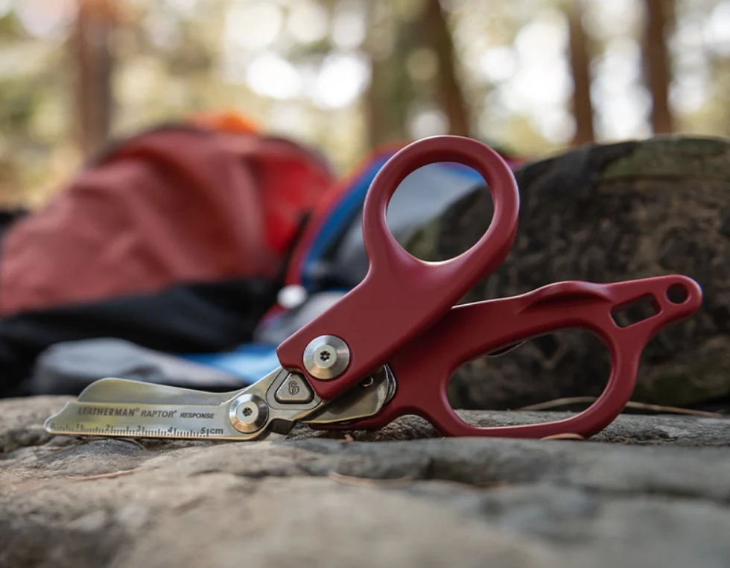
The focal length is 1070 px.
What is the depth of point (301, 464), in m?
0.309
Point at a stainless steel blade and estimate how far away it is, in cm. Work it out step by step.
Position in the image: (211, 408)
Edges: (48, 420), (390, 396)
Size in the image = √((390 − 48)² + (420 − 396)²) = 343 px
Real size ≈ 11.2 cm
Depth = focal length × real size ÷ size in the image = 1070 × 11.2 ÷ 343 = 34.9 cm
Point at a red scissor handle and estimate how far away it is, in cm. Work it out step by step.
Position in the image: (528, 323)
Edges: (349, 428), (701, 300)
Size in the image = √((701 − 349)² + (428 − 300)²) = 375 px
Real size ≈ 11.4 cm
Depth = focal length × real size ÷ size in the image = 1070 × 11.4 ÷ 375 = 32.5 cm
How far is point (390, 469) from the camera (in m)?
0.299
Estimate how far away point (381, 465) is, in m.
0.300
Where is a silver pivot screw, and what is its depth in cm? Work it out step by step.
Position in the image: (326, 357)
Edges: (304, 367), (348, 347)
Size in the image = √((348 − 304)² + (367 − 347)²) = 48 px
Real size ≈ 1.5 cm
Depth = focal length × real size ÷ size in the image = 1070 × 1.5 ÷ 48 = 33.4 cm
